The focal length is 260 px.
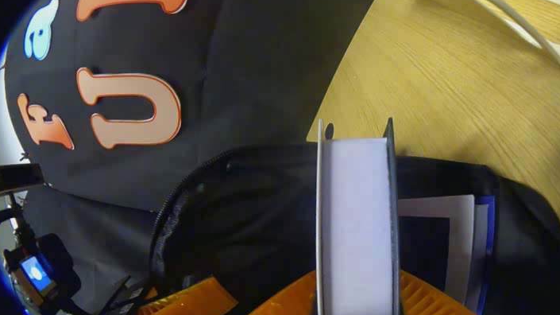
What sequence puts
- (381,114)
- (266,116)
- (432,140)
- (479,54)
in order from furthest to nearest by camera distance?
1. (266,116)
2. (381,114)
3. (432,140)
4. (479,54)

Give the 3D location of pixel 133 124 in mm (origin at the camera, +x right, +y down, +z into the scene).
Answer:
(-419, -106, 625)

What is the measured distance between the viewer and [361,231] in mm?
98

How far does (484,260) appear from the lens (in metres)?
0.144

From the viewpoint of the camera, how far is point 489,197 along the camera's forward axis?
153 mm

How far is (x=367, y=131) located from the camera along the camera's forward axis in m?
0.430

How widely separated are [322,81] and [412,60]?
1.120 ft

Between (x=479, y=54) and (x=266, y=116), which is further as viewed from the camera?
(x=266, y=116)

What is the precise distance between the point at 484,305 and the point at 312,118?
68.0cm

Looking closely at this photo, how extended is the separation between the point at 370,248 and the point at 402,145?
272 millimetres

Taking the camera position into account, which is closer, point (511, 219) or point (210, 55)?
point (511, 219)

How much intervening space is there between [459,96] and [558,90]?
0.123 m

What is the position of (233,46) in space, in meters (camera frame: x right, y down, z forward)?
(-0.118, -0.273, 0.512)

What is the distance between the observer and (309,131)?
0.784 metres

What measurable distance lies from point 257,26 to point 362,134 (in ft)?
1.129

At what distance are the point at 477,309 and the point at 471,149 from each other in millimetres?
180

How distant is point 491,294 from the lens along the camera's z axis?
12.6 cm

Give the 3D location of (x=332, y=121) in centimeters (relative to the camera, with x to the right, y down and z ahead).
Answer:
(12.5, -10.1, 60.7)

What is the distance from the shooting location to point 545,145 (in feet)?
0.381

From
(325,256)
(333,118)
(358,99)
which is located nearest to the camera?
(325,256)

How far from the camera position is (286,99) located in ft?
2.188

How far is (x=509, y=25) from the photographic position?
0.128m

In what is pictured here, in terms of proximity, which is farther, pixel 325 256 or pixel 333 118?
pixel 333 118
